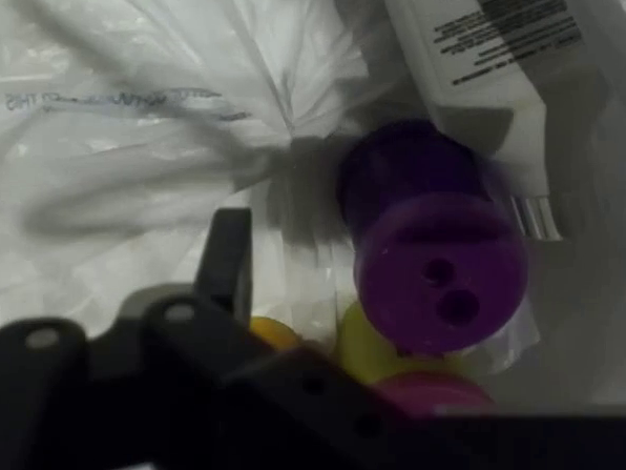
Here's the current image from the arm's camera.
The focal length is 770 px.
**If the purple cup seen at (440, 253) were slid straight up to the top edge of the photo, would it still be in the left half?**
no

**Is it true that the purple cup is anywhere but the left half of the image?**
yes

